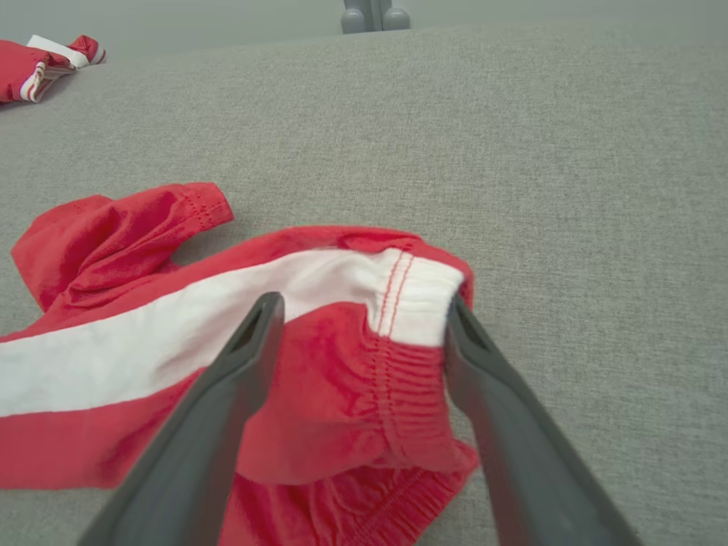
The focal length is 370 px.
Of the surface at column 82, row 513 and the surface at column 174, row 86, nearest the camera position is the surface at column 82, row 513.
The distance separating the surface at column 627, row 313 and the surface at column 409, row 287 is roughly 129 millimetres.
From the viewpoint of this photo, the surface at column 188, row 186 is 191 millimetres away.
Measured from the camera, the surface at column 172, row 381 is 136 millimetres away.
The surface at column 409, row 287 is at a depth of 99 millimetres.
